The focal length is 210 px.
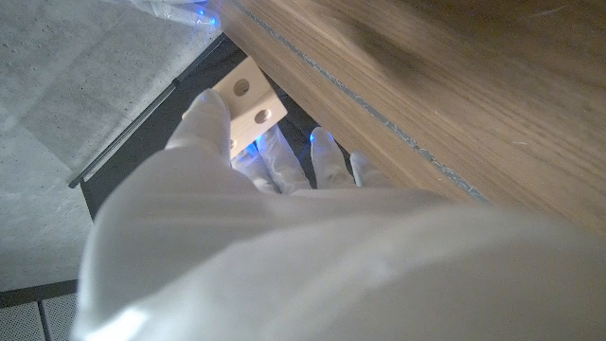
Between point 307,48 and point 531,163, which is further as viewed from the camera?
point 307,48

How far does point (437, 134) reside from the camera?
8.76 inches

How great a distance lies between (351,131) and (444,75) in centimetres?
26.0

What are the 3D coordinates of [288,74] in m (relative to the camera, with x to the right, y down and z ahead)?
(-0.024, -0.225, 0.506)

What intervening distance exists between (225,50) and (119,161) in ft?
1.93

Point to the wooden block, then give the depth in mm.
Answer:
(250, 102), 120 mm

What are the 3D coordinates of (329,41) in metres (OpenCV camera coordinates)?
(0.039, -0.154, 0.262)

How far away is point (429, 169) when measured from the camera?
28.6cm

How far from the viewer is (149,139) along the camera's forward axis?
32.52 inches

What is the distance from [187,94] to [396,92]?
2.713 feet

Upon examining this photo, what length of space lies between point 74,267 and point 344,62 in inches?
68.01

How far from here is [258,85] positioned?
121mm

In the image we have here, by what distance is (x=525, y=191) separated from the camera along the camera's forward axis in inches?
7.25

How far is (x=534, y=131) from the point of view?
0.14 meters

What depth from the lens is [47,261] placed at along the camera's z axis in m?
1.06

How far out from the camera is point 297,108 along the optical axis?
64.8cm

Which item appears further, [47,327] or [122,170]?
[47,327]

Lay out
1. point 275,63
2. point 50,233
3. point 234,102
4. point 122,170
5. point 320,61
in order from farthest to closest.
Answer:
point 50,233 > point 122,170 > point 275,63 > point 320,61 > point 234,102
